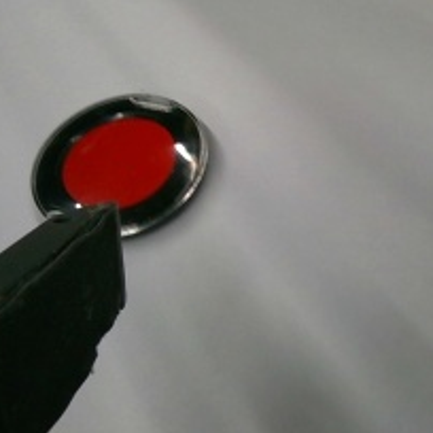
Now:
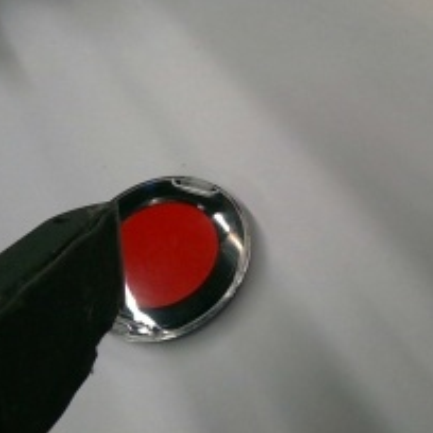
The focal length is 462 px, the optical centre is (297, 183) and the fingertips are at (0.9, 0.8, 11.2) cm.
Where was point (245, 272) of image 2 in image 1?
[201, 178]
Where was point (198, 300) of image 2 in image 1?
[156, 201]
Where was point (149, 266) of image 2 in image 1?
[108, 173]
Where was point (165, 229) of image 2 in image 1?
[123, 141]
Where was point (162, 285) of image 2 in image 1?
[120, 189]
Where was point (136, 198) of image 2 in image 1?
[97, 113]
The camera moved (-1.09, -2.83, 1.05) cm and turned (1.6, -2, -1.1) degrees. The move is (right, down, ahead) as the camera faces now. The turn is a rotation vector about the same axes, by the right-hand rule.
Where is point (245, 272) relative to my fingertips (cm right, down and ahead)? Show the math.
Match in image 1: (201, 178)
Lens distortion: small
Corrected for the turn = (201, 178) rotated by (-1.6, 2, 1.1) degrees = (218, 189)
Disparity in y = 189 - 272 = -83 px
Pixels from centre = 189 - 183 = 6 px
Depth = (focal length × move down - pixels from centre × move ahead) / disparity = (462 × (-2.83) - 6 × 1.05) / (-83) = (-1307.46 - 6.3) / (-83) = -1313.76 / (-83) = 15.8 cm
Right of the camera = (x - centre x) × depth / focal length = (245 - 297) × 15.8 / 462 = -1.8 cm
Down from the camera = (y - centre y) × depth / focal length = (272 - 183) × 15.8 / 462 = 3.0 cm
Offset = (right, down, depth) - fingertips = (-1.8, 3.0, 15.8) - (0.9, 0.8, 11.2) = (-2.7, 2.2, 4.6) cm
Between the fingers? no
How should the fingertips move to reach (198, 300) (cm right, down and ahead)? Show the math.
Match in image 1: (156, 201)
Lens distortion: small
Corrected for the turn = (156, 201) rotated by (-1.6, 2, 1.1) degrees = (173, 211)
Disparity in y = 211 - 300 = -89 px
Pixels from centre = 211 - 183 = 28 px
Depth = (focal length × move down - pixels from centre × move ahead) / disparity = (462 × (-2.83) - 28 × 1.05) / (-89) = (-1307.46 - 29.4) / (-89) = -1336.86 / (-89) = 15.0 cm
Right of the camera = (x - centre x) × depth / focal length = (198 - 297) × 15.0 / 462 = -3.2 cm
Down from the camera = (y - centre y) × depth / focal length = (300 - 183) × 15.0 / 462 = 3.8 cm
Offset = (right, down, depth) - fingertips = (-3.2, 3.8, 15.0) - (0.9, 0.8, 11.2) = (-4.1, 3.0, 3.8) cm
Between the fingers? no
